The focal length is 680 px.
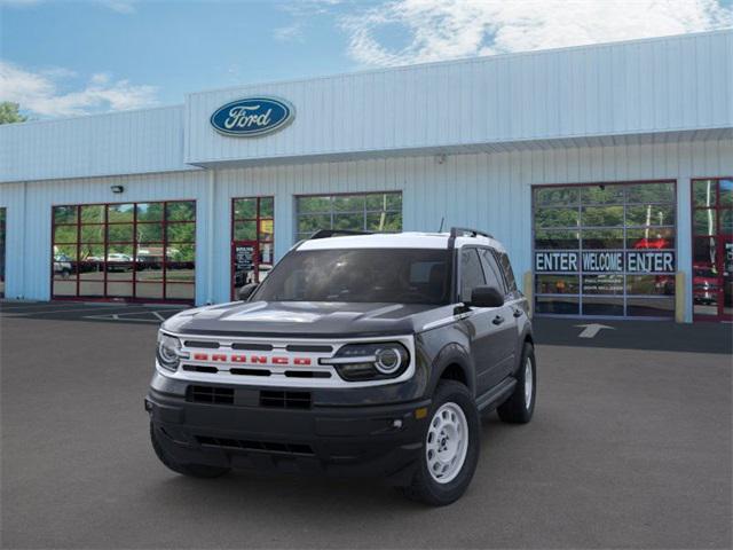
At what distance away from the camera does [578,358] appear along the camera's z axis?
37.0ft

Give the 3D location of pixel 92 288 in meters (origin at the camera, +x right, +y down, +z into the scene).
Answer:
(-10.51, 0.50, 26.09)

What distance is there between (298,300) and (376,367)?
1.42 metres

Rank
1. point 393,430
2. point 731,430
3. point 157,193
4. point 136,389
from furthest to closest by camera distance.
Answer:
point 157,193, point 136,389, point 731,430, point 393,430

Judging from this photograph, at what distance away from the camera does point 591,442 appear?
5.96 metres

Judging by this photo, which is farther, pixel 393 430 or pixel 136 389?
pixel 136 389

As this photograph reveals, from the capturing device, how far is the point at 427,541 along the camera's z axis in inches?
151

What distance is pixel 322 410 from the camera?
12.7ft

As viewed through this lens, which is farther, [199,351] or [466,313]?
[466,313]

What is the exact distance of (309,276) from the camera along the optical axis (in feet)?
17.9

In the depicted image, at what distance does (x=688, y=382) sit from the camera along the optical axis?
903 cm

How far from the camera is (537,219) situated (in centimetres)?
1934

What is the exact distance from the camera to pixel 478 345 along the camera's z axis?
518cm

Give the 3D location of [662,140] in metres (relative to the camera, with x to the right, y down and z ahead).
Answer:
(7.56, -3.44, 17.41)

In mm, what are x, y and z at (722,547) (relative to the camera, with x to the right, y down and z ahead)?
(1973, 1509, 3779)

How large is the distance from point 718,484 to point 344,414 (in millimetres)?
2898

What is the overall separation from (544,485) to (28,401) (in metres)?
5.89

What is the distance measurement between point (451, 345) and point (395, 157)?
53.9ft

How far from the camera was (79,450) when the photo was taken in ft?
18.9

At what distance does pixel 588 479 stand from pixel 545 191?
15242mm

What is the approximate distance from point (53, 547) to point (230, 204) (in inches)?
789

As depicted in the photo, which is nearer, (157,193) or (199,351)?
(199,351)

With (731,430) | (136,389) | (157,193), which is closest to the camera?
(731,430)
